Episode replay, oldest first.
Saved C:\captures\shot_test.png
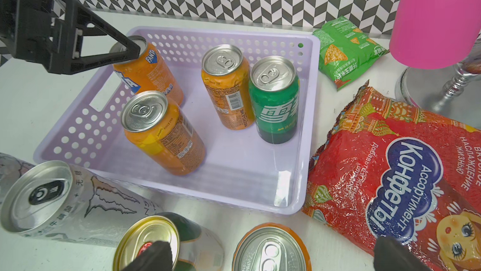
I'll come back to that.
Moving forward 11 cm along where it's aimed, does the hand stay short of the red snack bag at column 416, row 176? Yes.
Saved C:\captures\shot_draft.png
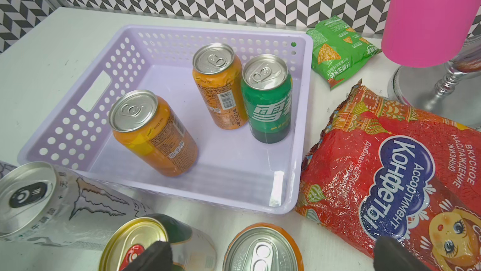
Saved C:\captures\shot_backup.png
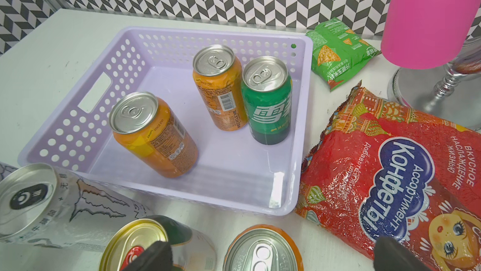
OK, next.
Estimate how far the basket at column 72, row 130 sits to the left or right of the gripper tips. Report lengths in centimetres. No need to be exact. Left: 29 cm.
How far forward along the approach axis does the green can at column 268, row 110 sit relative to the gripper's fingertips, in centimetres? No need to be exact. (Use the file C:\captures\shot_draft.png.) 18 cm.
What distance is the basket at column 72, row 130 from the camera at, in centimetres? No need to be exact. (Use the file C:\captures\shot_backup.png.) 32 cm.
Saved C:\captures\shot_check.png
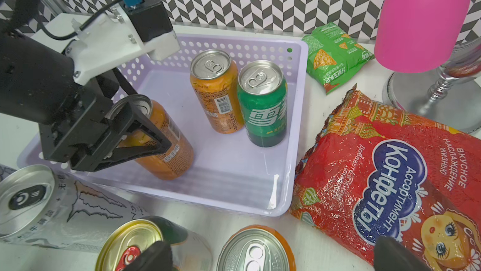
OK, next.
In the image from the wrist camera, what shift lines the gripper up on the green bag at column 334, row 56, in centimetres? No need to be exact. Right: 13 cm, up: 2 cm.
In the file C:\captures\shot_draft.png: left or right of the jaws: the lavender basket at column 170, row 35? Left.
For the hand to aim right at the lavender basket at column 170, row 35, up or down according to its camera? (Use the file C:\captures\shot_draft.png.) Up.
